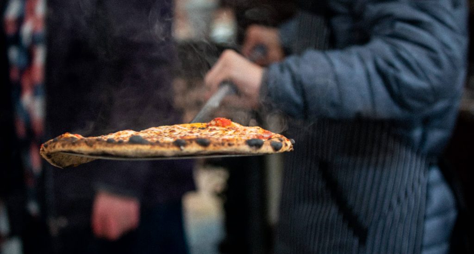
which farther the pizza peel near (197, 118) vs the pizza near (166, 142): pizza peel
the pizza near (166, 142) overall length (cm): 31.5
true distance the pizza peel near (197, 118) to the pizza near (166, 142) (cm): 12.2
